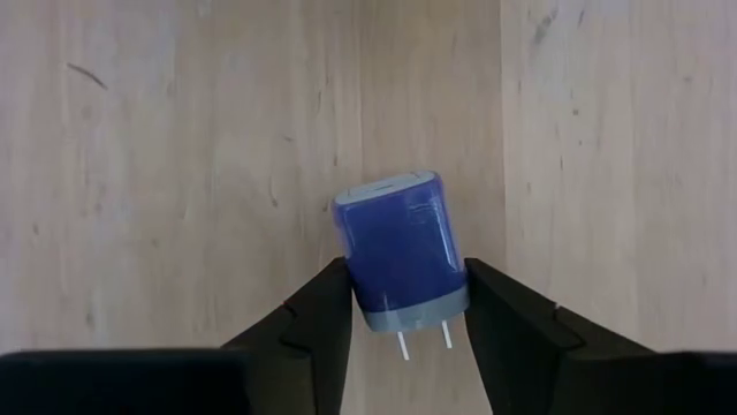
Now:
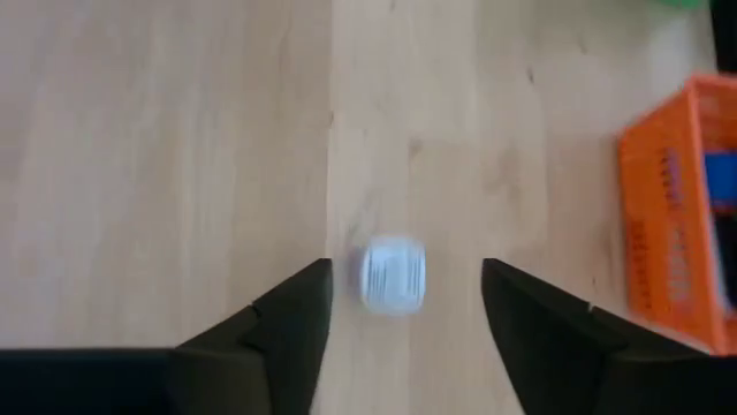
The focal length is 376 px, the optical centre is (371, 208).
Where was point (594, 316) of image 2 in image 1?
on the gripper
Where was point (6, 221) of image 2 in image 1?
[83, 32]
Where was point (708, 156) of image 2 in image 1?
out of view
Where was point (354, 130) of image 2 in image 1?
out of view
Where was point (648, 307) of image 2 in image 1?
out of view
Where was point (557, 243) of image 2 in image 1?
out of view
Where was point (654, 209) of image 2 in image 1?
out of view
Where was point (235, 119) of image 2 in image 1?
out of view
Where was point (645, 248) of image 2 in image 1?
out of view
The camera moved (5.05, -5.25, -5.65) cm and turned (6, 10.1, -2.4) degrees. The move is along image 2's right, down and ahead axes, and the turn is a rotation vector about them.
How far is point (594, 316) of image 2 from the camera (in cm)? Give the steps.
In image 1: it moves with the camera, so can't triangulate
Depth by eye ≈ 7.0 cm
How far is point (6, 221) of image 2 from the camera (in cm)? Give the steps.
In image 1: (83, 32)
Lens distortion: small
With the camera's turn undone = (83, 32) rotated by (-6, -10.1, 2.4) degrees = (-13, 39)
Shift in y = 39 - 221 = -182 px
Pixels from centre = 39 - 208 = -169 px
Depth = (focal length × move down - pixels from centre × move ahead) / shift = (376 × (-5.25) - (-169) × (-5.65)) / (-182) = (-1974 - 954.85) / (-182) = -2928.85 / (-182) = 16.1 cm
